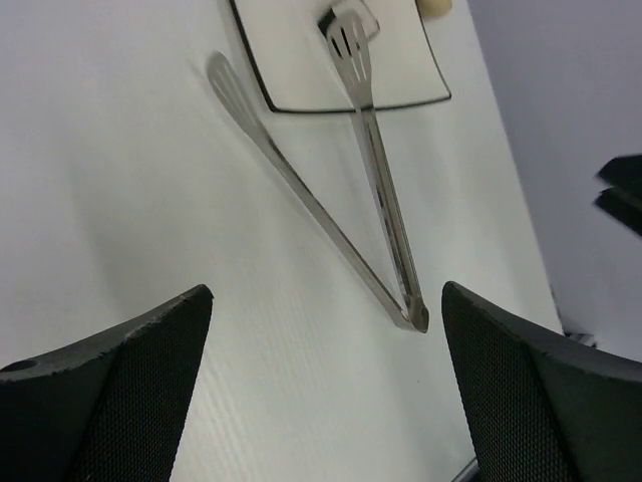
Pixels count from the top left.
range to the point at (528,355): 83 millimetres.
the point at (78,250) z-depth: 225 millimetres.
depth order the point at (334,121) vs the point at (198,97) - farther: The point at (334,121).
